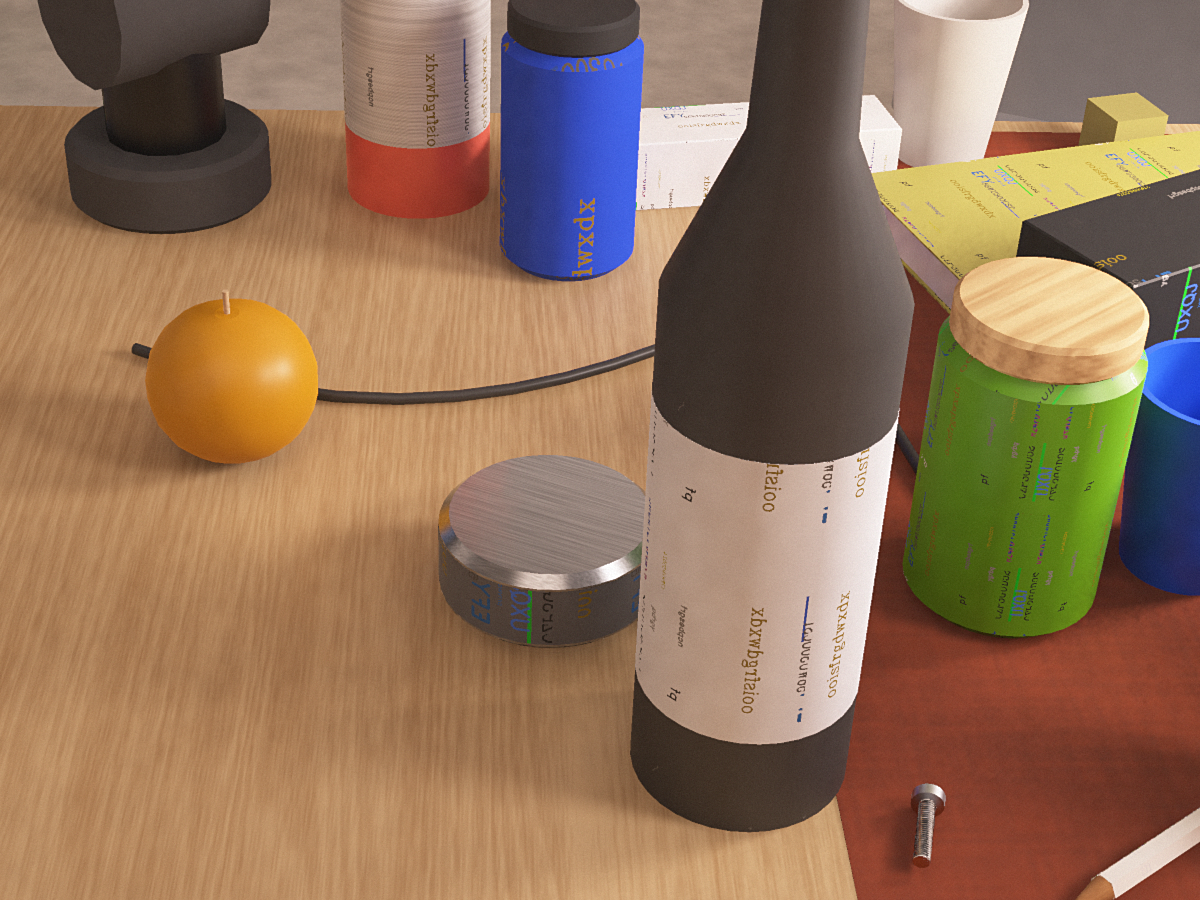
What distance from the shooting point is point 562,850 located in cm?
63.4

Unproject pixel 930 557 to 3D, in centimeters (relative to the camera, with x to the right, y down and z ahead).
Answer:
(12.5, 4.1, 72.7)

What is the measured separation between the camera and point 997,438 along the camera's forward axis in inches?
26.77

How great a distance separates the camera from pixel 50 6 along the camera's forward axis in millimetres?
946

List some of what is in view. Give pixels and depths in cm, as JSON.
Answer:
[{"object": "cup", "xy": [951, 74], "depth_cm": 102.6}, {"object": "can", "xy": [543, 550], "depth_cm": 71.1}]

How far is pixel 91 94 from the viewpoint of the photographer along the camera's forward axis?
2831mm

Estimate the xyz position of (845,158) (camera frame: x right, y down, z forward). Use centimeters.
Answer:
(6.8, -8.1, 53.2)

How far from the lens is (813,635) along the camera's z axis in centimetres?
59.9

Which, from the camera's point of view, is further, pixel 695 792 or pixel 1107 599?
pixel 1107 599

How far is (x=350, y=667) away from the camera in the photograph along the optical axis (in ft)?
2.316

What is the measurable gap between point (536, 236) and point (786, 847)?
0.389 m

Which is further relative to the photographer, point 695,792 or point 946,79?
point 946,79

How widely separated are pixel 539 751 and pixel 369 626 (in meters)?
0.093

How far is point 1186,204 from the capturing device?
83.2 centimetres

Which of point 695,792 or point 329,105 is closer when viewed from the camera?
point 695,792

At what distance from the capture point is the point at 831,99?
0.520 meters

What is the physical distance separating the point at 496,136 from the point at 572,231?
17.9 centimetres

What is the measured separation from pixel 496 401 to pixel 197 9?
25.2 cm
